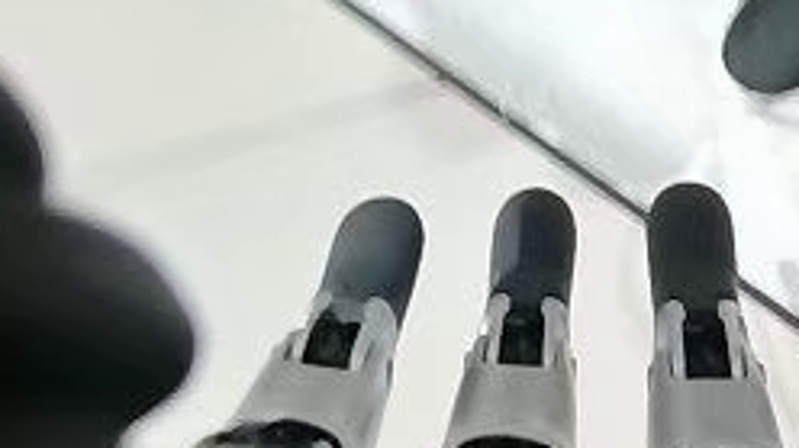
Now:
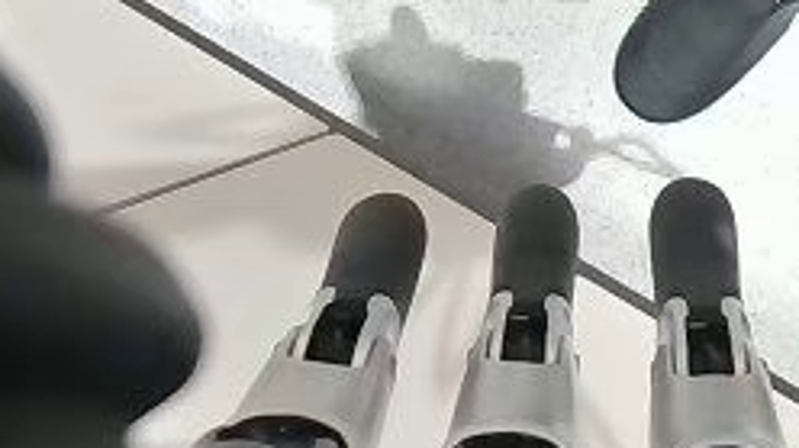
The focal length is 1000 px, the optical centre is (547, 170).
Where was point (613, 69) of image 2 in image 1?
[723, 38]
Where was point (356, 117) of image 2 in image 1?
[471, 69]
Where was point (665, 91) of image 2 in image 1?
[770, 62]
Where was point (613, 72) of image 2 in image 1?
[723, 41]
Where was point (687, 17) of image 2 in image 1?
out of view
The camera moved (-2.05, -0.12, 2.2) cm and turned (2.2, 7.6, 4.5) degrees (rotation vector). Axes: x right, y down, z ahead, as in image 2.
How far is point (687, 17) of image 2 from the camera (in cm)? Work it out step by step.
Match in image 1: out of view, so can't triangulate
Depth: about 52.8 cm
